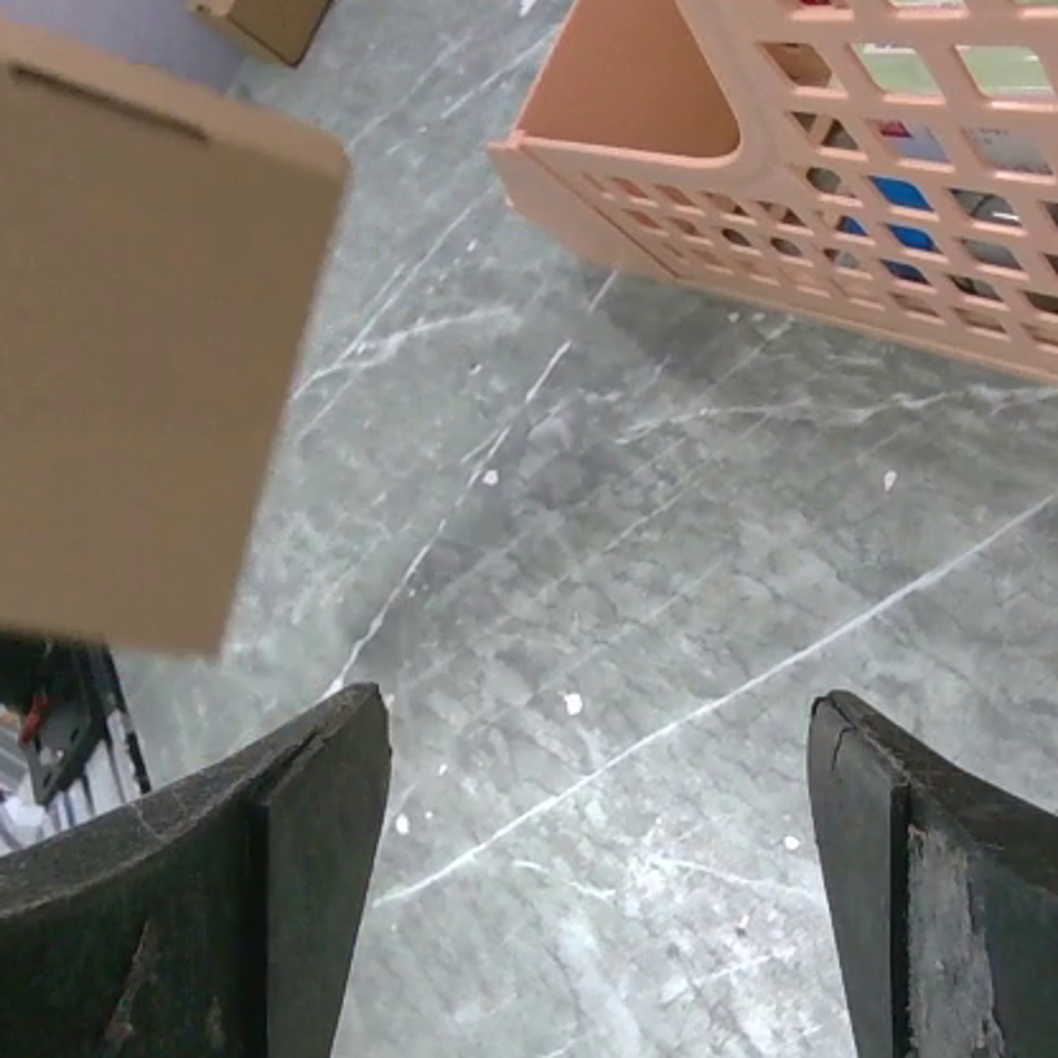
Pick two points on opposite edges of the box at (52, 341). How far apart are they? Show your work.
Actual span: about 19.5 cm
Endpoints: (17, 630), (89, 49)
Span in the image = sqrt((89 - 17)^2 + (630 - 49)^2) = 585 px
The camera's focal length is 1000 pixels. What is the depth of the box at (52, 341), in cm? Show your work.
Distance = focal length * actual span / span in the image = 1000 * 19.5 / 585 = 33.3 cm
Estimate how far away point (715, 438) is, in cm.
33.8
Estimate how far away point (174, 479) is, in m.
0.342
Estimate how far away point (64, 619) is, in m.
0.358
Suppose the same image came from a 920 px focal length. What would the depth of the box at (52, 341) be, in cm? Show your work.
Distance = focal length * actual span / span in the image = 920 * 19.5 / 585 = 30.7 cm
